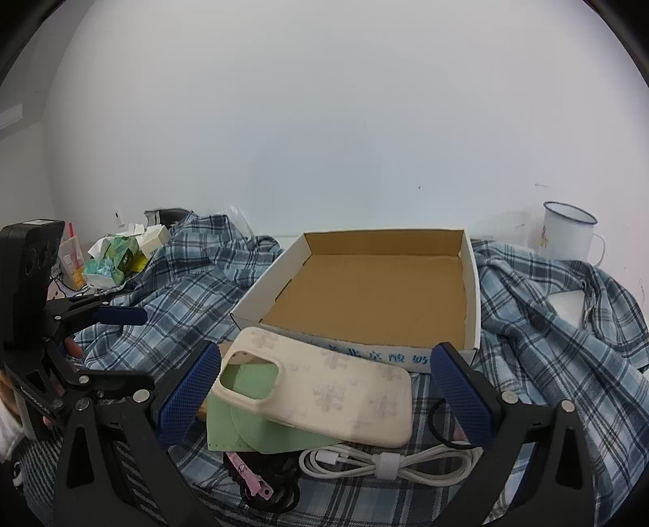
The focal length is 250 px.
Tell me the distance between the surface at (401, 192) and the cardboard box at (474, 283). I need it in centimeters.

They're about 28.0 centimeters apart.

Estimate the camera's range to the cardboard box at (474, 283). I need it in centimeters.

About 20.1 centimeters from the camera.

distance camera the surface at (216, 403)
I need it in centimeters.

About 15.3 centimeters.

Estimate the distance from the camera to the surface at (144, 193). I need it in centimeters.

66.8 centimeters or so.

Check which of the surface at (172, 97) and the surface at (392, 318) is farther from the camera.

Probably the surface at (172, 97).

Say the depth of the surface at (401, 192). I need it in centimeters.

43.2 centimeters from the camera.

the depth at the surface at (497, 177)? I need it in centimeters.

Estimated at 34.8 centimeters.

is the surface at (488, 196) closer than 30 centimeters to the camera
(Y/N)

N

